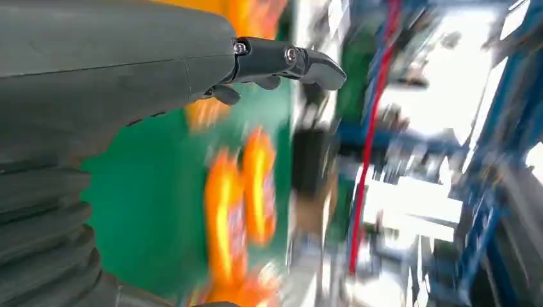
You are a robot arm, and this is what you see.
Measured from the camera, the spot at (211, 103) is 50.6 cm away.
